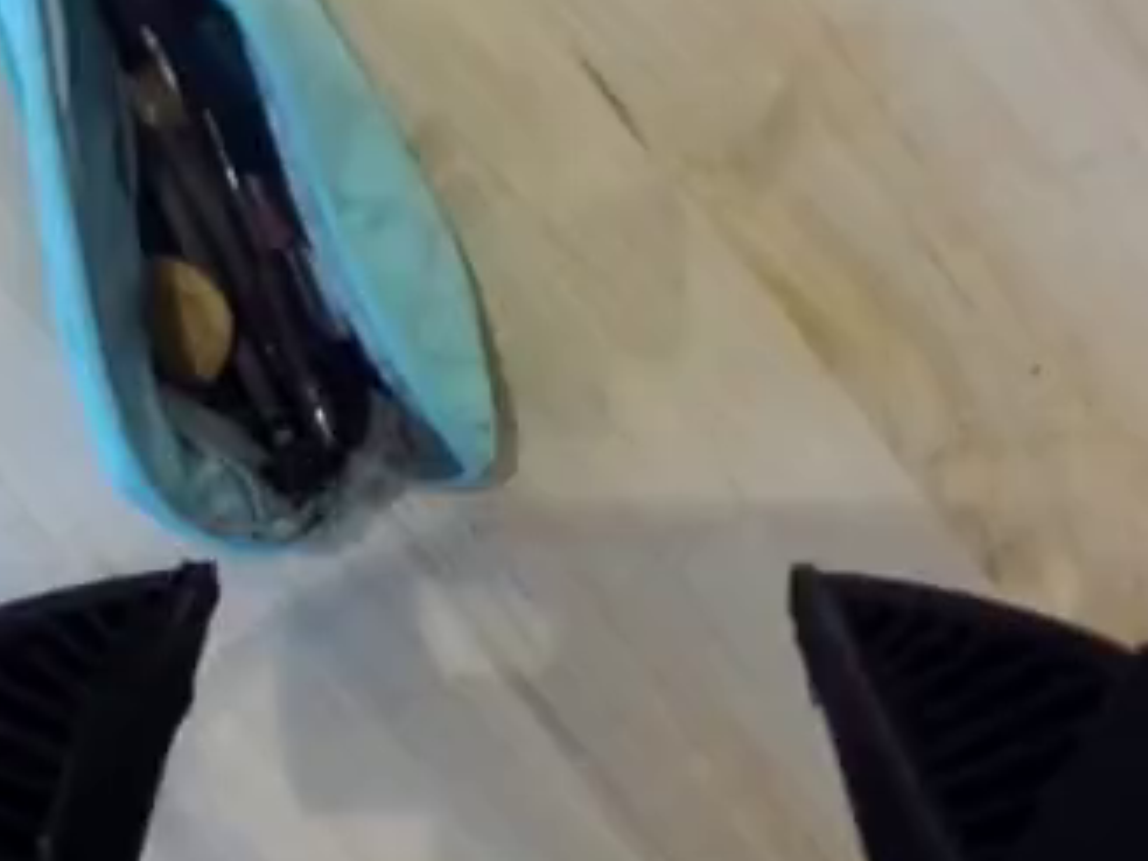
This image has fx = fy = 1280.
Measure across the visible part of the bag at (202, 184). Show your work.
Actual size ~ 9.3 cm
Edges: (39, 234), (398, 126)
Size in the image = sqrt((398 - 39)**2 + (234 - 126)**2) = 375 px
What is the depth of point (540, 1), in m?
0.39
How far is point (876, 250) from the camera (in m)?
0.39
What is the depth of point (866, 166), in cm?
39.2
